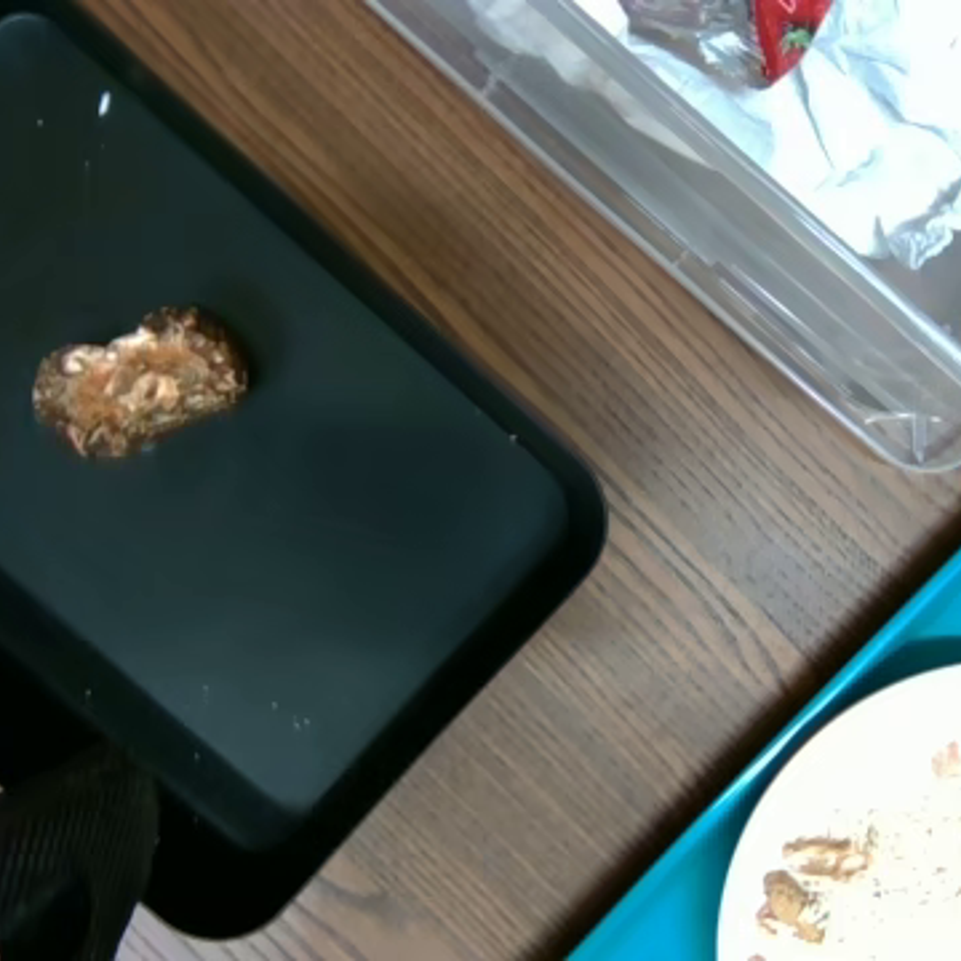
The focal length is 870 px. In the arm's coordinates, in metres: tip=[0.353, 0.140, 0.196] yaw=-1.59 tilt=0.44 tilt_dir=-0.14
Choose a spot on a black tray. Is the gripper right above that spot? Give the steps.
Black tray: at (238, 601)
Going straight down, the gripper lands at: (532, 569)
Gap right in the image ≈ -0.101 m
Gap up in the image ≈ -0.013 m
Image right, in the arm's axes = (cos(yaw), sin(yaw)) = (cos(-1.59), sin(-1.59)) = (-0.019, -1.000)
Image up, in the arm's axes = (-sin(yaw), cos(yaw)) = (1.000, -0.019)
Move = gap right × image right + gap up × image up = -0.101 × (-0.019, -1.000) + (-0.013) × (1.000, -0.019) = (-0.011, 0.101) m
New position = tip + move = (0.353, 0.140) + (-0.011, 0.101) = (0.342, 0.241) m
Distance to move = √((-0.011)² + 0.101²) = 0.102 m
Lined up (within 0.02 m)? 0.102 ≥ 0.02, so no
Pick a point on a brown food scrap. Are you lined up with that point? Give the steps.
Brown food scrap: at (132, 388)
Going straight down, the gripper lands at: (532, 569)
Gap right in the image ≈ -0.128 m
Gap up in the image ≈ 0.059 m
Image right, in the arm's axes = (cos(yaw), sin(yaw)) = (cos(-1.59), sin(-1.59)) = (-0.019, -1.000)
Image up, in the arm's axes = (-sin(yaw), cos(yaw)) = (1.000, -0.019)
Move = gap right × image right + gap up × image up = -0.128 × (-0.019, -1.000) + 0.059 × (1.000, -0.019) = (0.061, 0.127) m
New position = tip + move = (0.353, 0.140) + (0.061, 0.127) = (0.414, 0.267) m
Distance to move = √(0.061² + 0.127²) = 0.141 m
Lined up (within 0.02 m)? 0.141 ≥ 0.02, so no
